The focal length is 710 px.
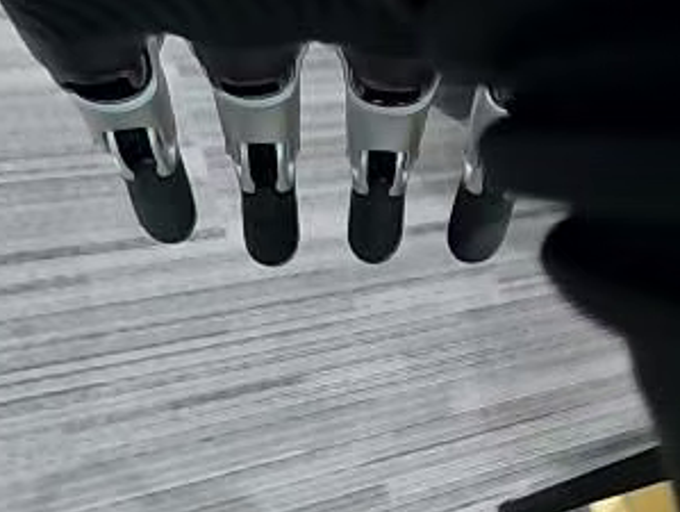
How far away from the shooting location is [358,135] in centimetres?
16.9

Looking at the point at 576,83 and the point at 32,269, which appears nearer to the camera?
the point at 576,83

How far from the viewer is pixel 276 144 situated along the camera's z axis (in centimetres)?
16.4

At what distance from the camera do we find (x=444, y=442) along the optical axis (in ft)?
2.180

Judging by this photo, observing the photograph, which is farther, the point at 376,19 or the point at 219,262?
the point at 219,262

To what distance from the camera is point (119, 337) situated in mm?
622

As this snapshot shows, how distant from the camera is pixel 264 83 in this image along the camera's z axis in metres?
0.145

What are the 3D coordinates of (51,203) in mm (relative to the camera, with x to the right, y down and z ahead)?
(-266, -46, 667)

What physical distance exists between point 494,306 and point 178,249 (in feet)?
1.098

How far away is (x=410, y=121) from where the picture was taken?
0.164 metres

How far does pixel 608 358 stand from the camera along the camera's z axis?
77.8 centimetres

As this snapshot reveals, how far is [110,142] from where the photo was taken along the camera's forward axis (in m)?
0.150

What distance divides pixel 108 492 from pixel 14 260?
225 millimetres

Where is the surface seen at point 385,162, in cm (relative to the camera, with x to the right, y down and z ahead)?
(1.1, -2.1, 17.8)

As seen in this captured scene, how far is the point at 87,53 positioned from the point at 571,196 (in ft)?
0.242

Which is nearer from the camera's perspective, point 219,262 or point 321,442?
point 321,442

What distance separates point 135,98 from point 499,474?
1.996ft

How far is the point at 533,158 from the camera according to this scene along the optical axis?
0.071 meters

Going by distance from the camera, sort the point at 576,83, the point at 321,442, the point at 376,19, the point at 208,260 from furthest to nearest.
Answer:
the point at 208,260 → the point at 321,442 → the point at 376,19 → the point at 576,83

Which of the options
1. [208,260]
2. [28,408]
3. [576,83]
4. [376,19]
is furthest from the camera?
[208,260]

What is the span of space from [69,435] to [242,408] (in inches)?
5.84

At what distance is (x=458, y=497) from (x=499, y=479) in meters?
0.049

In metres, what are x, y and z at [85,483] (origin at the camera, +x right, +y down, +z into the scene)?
(-0.207, 0.183, 0.548)
